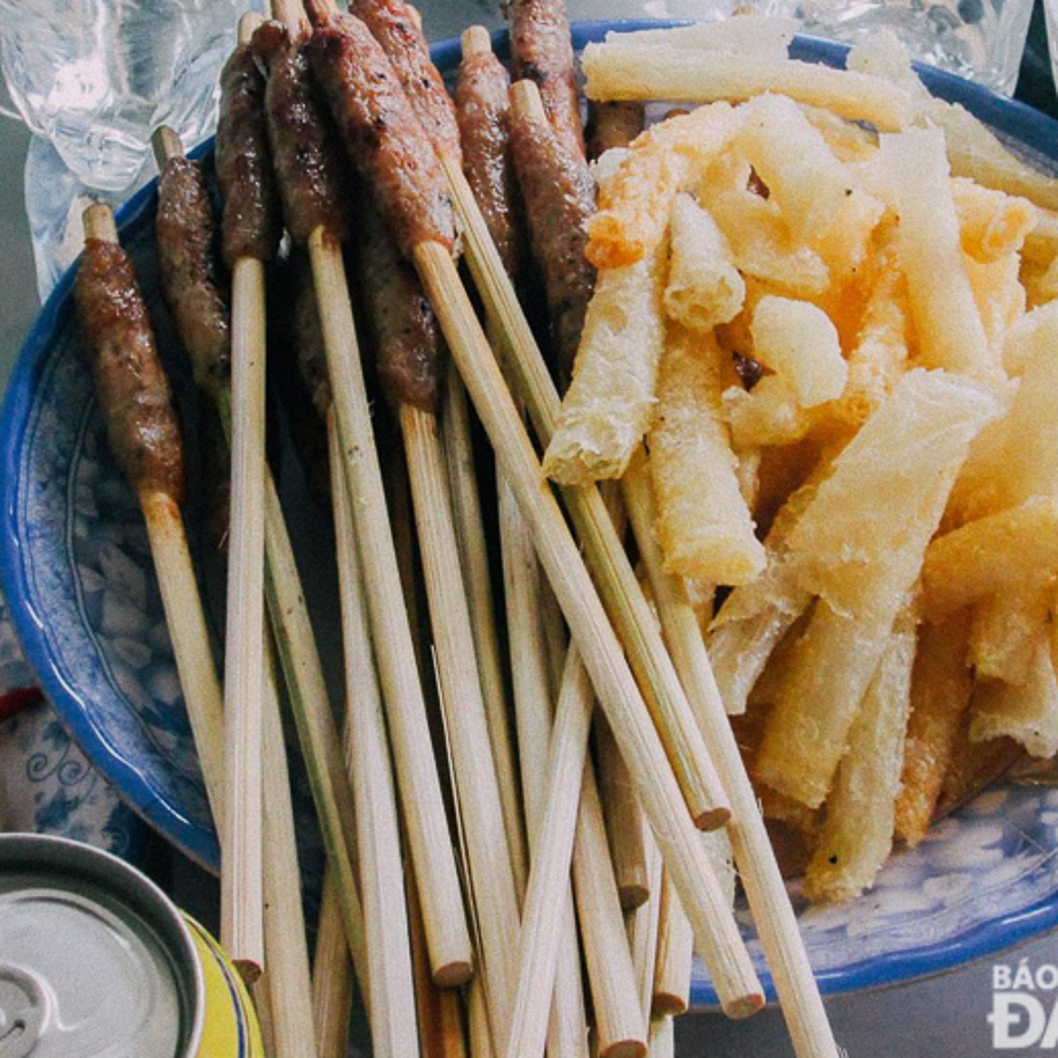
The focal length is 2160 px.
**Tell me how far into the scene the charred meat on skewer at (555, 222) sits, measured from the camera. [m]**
About 0.458 metres.

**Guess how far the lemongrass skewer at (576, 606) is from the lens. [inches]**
About 15.4 inches.

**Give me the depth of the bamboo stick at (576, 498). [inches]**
About 16.0 inches.

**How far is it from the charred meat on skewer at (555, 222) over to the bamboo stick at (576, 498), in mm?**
About 77 millimetres.

